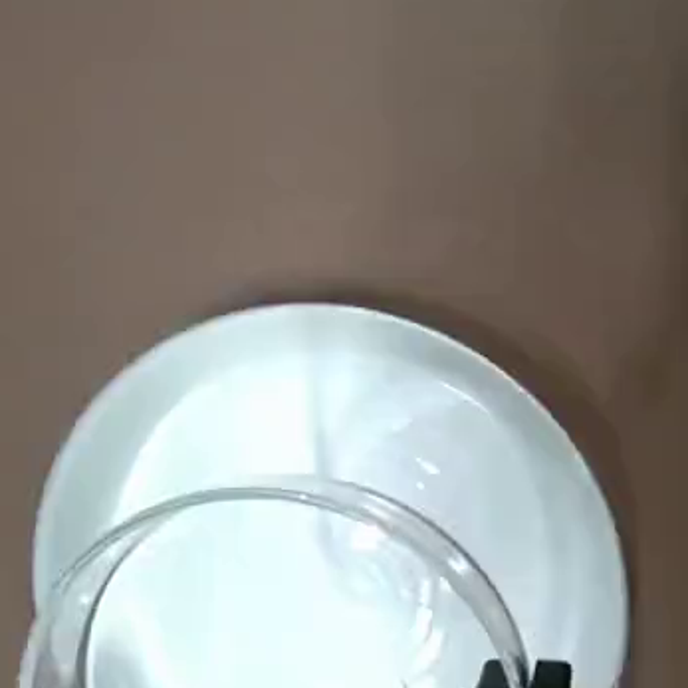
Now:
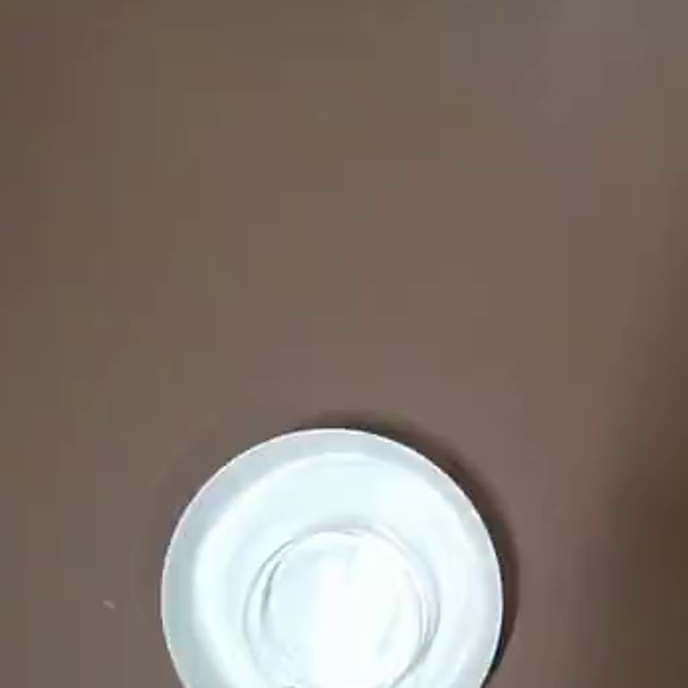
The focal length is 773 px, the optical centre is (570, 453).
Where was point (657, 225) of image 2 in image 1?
out of view
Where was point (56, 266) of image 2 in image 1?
out of view
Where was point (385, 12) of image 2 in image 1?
out of view
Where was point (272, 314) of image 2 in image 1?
[65, 166]
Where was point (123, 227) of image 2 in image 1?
out of view
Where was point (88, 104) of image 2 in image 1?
out of view
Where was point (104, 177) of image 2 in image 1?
out of view
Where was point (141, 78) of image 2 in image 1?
out of view
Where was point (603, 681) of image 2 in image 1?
out of view
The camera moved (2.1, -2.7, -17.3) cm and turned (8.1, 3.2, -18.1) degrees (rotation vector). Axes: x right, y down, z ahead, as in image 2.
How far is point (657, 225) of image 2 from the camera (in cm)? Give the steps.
In image 1: out of view, so can't triangulate
Estimated depth ≈ 41.1 cm
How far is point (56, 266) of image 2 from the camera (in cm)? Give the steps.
In image 1: out of view, so can't triangulate
Estimated depth ≈ 41.5 cm
